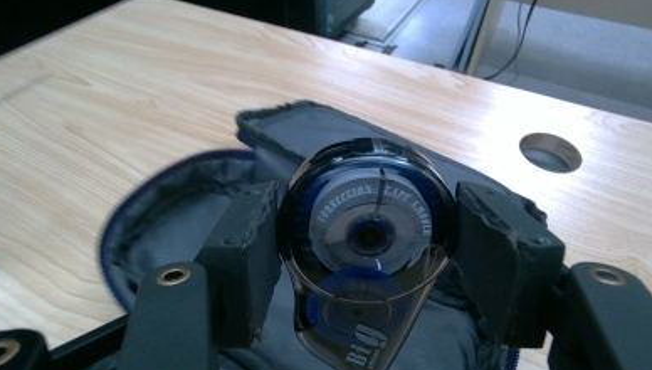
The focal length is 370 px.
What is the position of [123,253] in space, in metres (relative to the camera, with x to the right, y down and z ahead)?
(-0.116, 0.039, 0.211)

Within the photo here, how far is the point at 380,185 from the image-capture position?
0.088m

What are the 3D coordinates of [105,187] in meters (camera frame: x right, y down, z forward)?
(-0.167, 0.002, 0.280)

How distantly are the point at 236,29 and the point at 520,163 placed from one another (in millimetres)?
353

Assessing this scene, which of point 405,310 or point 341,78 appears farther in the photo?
point 341,78

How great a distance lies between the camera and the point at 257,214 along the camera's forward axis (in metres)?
0.083

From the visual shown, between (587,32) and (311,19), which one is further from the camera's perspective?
(587,32)

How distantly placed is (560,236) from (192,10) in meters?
0.486

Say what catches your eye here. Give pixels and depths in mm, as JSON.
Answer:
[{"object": "case", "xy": [173, 234], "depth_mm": 234}]

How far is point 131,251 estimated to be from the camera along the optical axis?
21.6 centimetres

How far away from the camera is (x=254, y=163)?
256mm

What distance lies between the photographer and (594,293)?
59 mm

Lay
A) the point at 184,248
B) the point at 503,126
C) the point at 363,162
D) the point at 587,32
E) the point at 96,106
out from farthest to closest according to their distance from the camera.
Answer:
the point at 587,32
the point at 96,106
the point at 503,126
the point at 184,248
the point at 363,162

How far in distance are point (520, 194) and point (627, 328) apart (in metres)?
0.237

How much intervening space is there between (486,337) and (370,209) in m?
0.150

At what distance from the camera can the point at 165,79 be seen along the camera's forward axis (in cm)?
37.6

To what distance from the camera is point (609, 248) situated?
23.8 cm

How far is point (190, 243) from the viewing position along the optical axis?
0.231m
